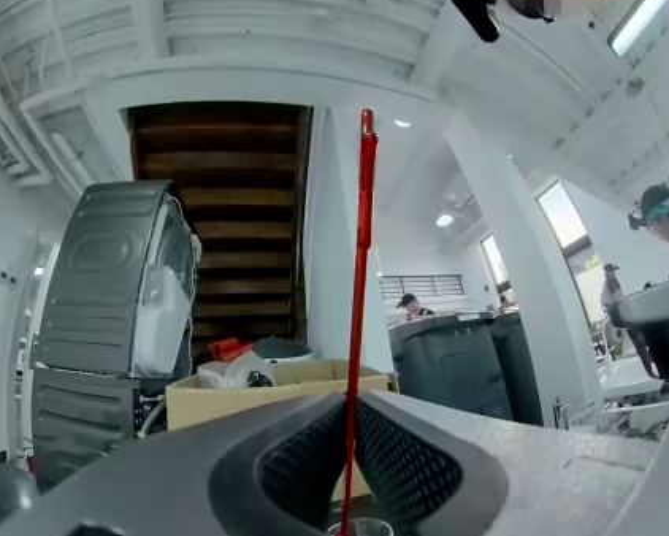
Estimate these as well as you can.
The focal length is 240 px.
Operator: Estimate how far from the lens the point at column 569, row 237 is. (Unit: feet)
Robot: Close to 14 feet.
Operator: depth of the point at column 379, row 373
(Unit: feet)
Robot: I'd estimate 2 feet.
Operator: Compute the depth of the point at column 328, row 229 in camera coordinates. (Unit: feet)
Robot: It's roughly 4 feet from the lens.
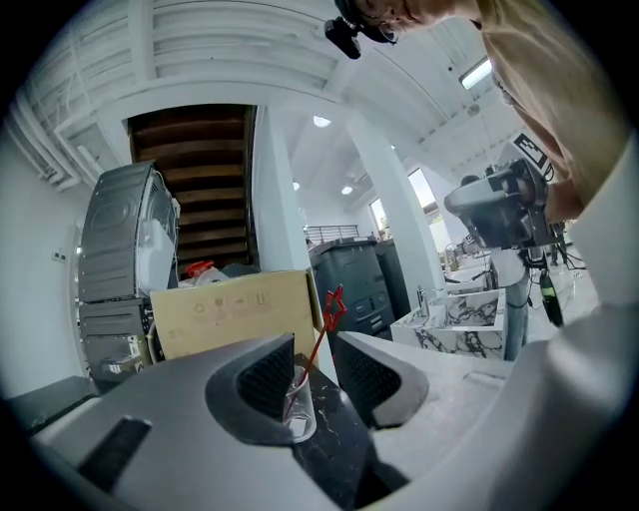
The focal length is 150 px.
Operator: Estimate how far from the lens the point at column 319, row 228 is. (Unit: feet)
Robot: Close to 17 feet.
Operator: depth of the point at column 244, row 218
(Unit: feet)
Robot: I'd estimate 6 feet.
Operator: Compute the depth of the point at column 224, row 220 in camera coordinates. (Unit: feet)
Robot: It's roughly 6 feet from the lens.
